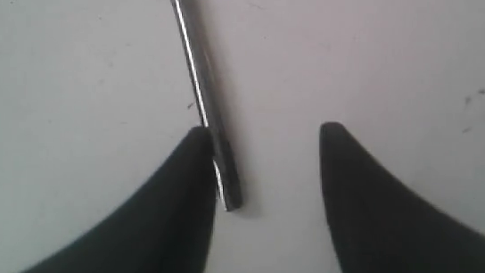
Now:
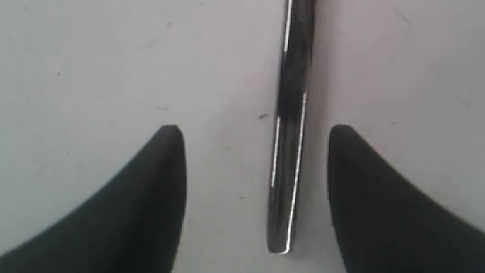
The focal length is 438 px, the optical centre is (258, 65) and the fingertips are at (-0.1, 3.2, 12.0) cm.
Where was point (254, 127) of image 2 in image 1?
[185, 116]
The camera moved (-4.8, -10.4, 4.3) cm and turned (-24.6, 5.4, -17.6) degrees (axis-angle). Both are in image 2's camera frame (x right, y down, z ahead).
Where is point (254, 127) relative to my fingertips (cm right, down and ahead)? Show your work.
Match in image 1: (185, 116)
Lens distortion: small
Corrected for the turn = (185, 116) rotated by (24.6, -5.4, 17.6) degrees = (154, -109)
Shift in y = -109 - 127 = -236 px
Pixels from centre = -109 - 65 = -174 px
Depth = (focal length * move down - pixels from centre * move ahead) / shift = (438 * (-10.4) - (-174) * 4.3) / (-236) = (-4555.2 - (-748.2)) / (-236) = -3807 / (-236) = 16.1 cm
Right of the camera = (x - centre x) * depth / focal length = (254 - 258) * 16.1 / 438 = -0.1 cm
Down from the camera = (y - centre y) * depth / focal length = (127 - 65) * 16.1 / 438 = 2.3 cm
From the fingertips = (right, down, depth) - fingertips = (-0.1, 2.3, 16.1) - (-0.1, 3.2, 12.0) = (0.0, -0.9, 4.1) cm
Between the fingers? no
